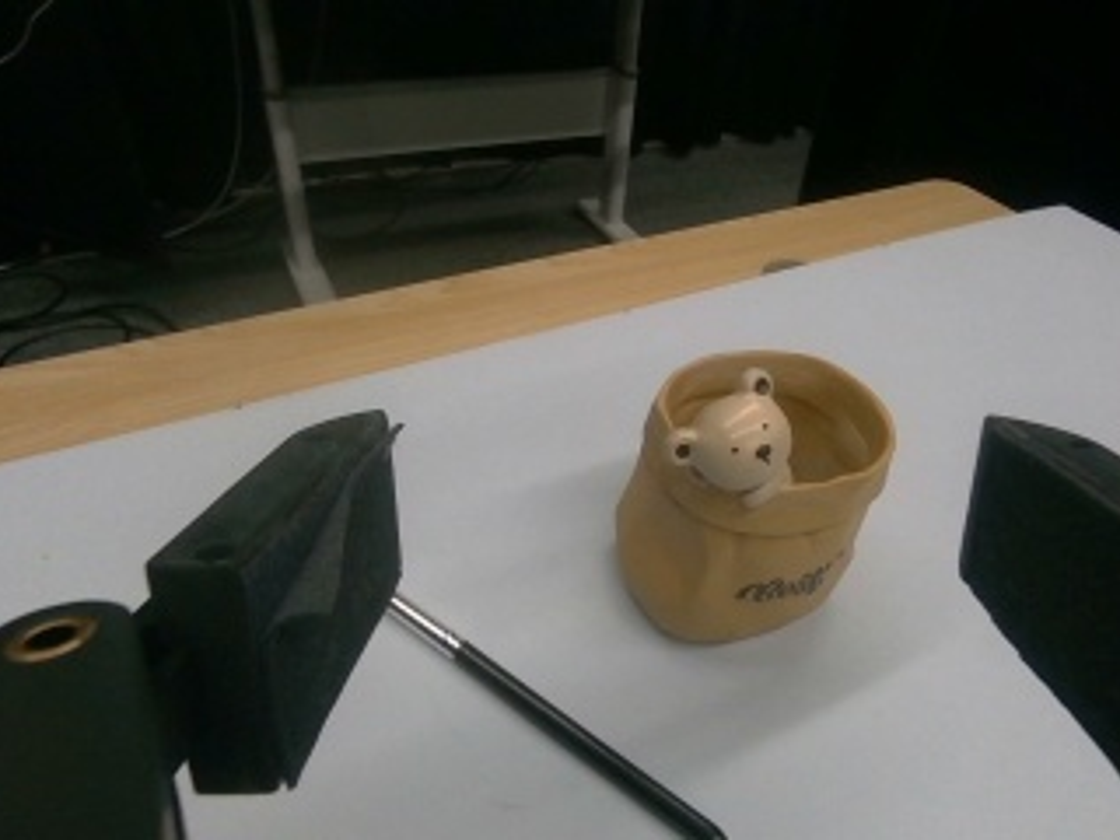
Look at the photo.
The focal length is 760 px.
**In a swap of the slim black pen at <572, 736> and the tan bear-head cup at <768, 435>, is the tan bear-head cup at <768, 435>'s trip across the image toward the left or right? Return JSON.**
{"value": "left"}

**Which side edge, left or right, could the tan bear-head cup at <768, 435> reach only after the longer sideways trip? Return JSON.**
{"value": "left"}

